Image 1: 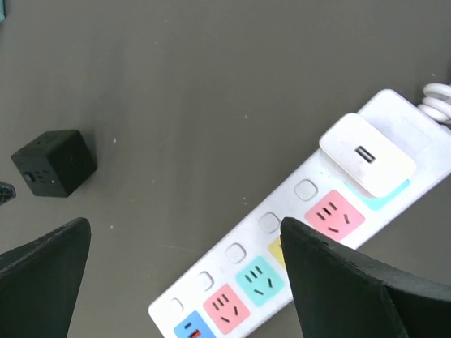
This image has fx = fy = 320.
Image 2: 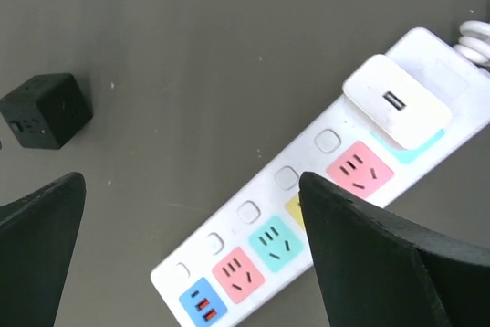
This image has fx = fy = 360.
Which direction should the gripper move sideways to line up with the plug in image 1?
right
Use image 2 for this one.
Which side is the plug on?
right
